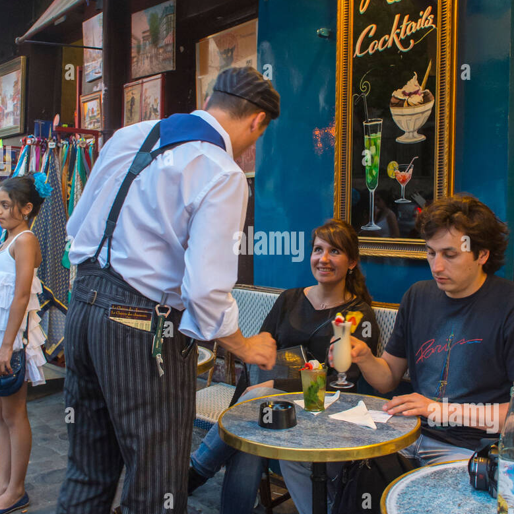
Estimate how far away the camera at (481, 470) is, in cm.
169.9
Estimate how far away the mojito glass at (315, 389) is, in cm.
236.7
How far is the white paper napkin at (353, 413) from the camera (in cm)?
229.3
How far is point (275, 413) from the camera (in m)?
2.178
